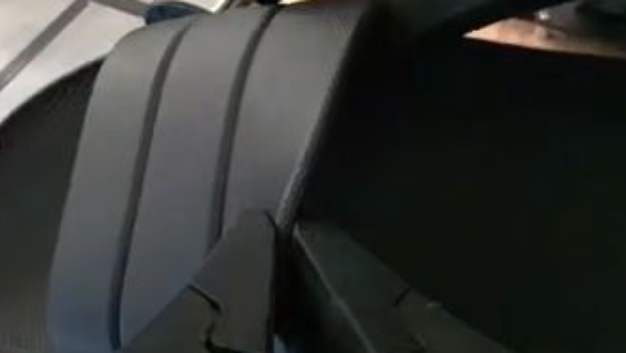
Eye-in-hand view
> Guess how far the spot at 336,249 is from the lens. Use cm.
Roughly 8.8 centimeters.
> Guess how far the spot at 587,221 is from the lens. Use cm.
Roughly 15.5 centimeters.
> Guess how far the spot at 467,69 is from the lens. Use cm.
Roughly 15.9 centimeters.
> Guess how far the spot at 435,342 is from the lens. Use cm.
Roughly 6.5 centimeters.
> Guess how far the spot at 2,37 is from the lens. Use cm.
Roughly 221.1 centimeters.
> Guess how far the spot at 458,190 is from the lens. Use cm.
Roughly 15.7 centimeters.
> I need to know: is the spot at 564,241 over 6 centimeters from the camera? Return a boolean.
True
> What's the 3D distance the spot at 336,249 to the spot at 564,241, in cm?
approx 8.7 centimeters
